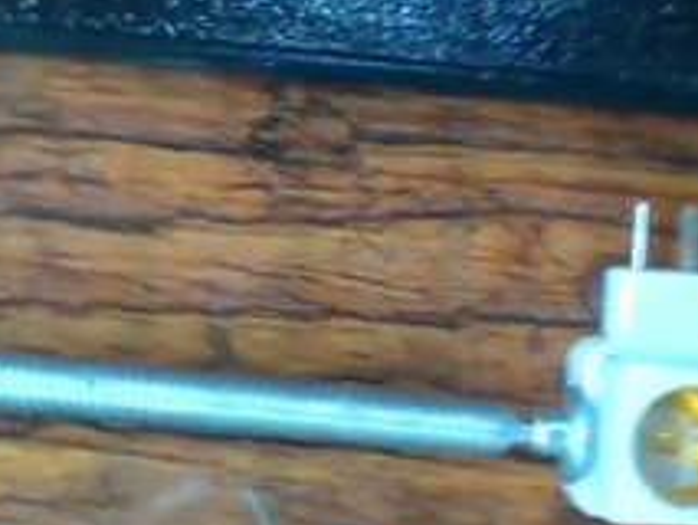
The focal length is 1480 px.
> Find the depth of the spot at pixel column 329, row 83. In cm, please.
37.8 cm
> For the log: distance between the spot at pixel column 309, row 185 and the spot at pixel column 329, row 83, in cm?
2.6 cm
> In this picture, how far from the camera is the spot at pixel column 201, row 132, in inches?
14.9 in
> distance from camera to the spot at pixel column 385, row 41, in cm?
36.6 cm
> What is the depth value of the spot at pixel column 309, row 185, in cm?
37.9 cm
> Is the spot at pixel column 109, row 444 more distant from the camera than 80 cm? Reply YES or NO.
NO
